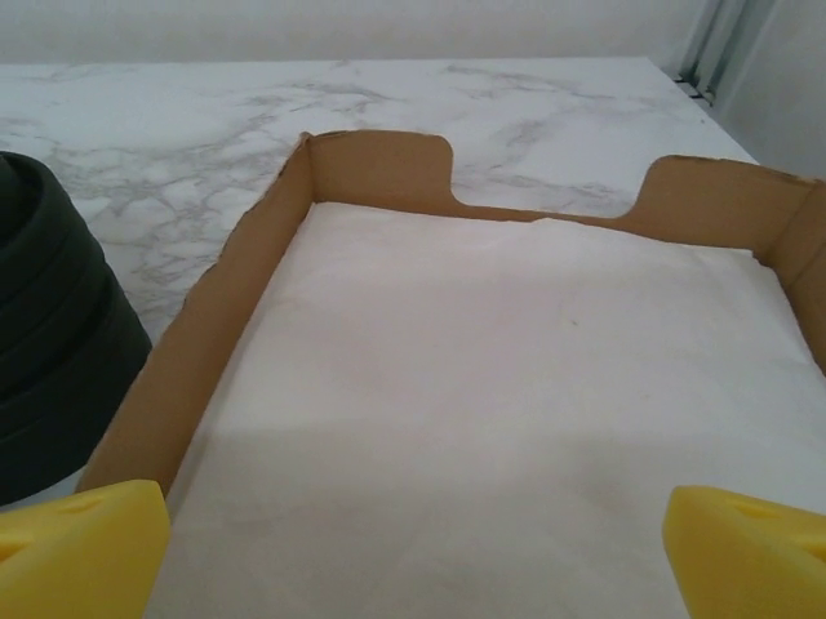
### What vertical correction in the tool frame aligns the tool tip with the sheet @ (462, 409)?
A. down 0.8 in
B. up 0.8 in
A. down 0.8 in

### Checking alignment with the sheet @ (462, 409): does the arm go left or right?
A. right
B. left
A. right

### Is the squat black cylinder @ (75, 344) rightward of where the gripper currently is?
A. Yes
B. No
B. No

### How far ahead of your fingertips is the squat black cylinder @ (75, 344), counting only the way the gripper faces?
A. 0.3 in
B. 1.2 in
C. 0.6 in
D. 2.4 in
D. 2.4 in

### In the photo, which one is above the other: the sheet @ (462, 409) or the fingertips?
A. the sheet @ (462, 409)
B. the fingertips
A. the sheet @ (462, 409)

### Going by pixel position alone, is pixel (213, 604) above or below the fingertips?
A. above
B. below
B. below

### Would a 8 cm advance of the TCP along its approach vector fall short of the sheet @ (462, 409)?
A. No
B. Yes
A. No

